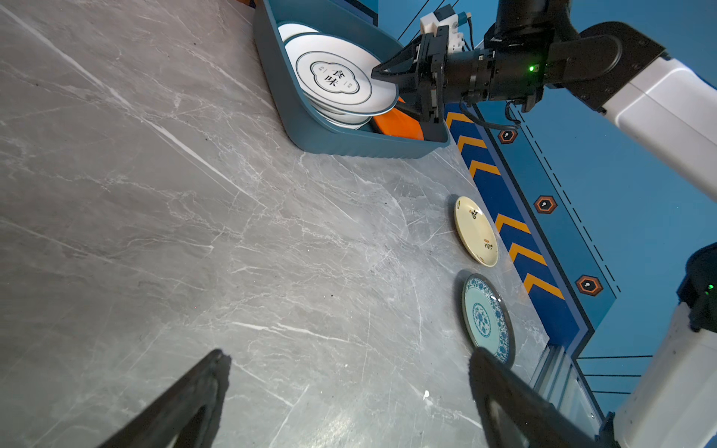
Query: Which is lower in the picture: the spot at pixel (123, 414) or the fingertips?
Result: the spot at pixel (123, 414)
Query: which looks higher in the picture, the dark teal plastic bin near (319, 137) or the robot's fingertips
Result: the dark teal plastic bin near (319, 137)
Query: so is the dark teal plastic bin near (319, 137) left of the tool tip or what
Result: yes
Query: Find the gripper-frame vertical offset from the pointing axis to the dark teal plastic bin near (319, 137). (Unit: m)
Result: 0.034 up
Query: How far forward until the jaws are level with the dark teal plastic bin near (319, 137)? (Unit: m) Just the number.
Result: 0.258
